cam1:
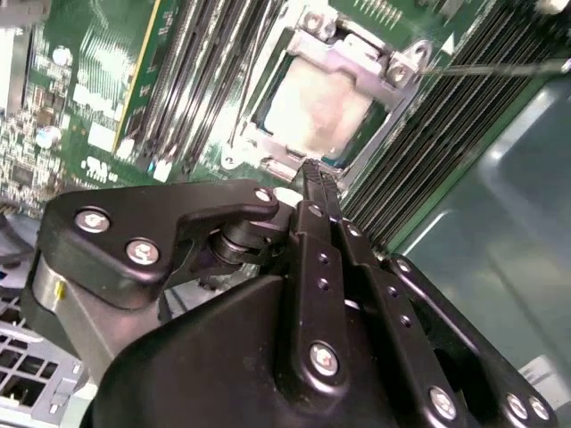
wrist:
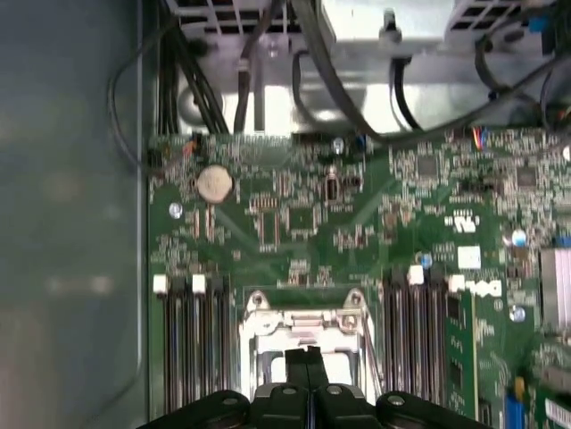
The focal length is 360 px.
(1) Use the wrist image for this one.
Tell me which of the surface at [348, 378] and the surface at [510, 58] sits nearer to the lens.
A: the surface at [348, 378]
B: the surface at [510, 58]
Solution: A
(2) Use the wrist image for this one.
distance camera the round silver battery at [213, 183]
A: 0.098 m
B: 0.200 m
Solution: B
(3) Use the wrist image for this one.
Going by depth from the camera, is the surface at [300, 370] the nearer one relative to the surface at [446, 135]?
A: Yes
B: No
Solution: A
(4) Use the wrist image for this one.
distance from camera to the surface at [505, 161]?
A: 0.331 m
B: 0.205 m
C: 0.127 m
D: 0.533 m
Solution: B
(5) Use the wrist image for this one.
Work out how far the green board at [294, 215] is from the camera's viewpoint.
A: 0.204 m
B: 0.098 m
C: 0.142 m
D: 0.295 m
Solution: A
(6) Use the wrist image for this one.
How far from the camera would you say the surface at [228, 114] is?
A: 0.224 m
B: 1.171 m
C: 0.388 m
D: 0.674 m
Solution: A
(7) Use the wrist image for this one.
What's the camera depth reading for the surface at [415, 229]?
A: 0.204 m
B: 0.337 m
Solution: A
